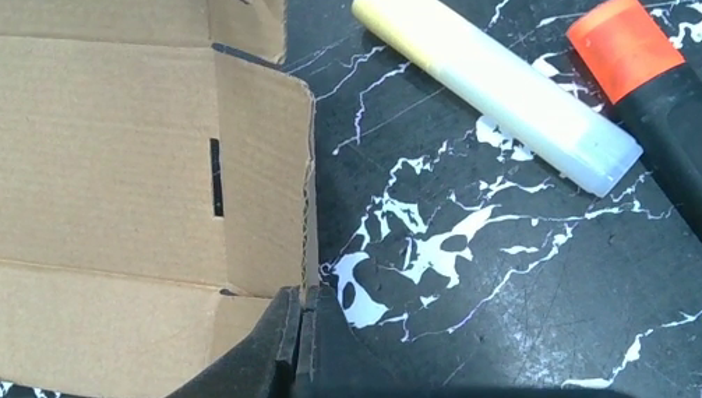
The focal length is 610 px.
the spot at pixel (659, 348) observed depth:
19.8 cm
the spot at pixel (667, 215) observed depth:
20.9 cm
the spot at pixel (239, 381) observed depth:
8.4 cm
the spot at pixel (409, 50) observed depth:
22.9 cm
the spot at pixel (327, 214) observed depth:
23.2 cm
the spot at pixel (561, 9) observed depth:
23.6 cm
